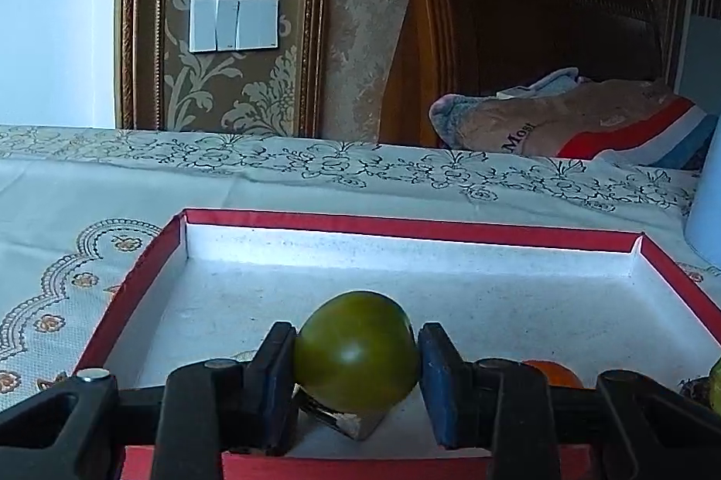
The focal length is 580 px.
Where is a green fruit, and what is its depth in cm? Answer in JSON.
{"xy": [356, 354], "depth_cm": 13.3}
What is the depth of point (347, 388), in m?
0.133
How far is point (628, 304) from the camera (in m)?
0.349
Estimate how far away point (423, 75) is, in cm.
123.5
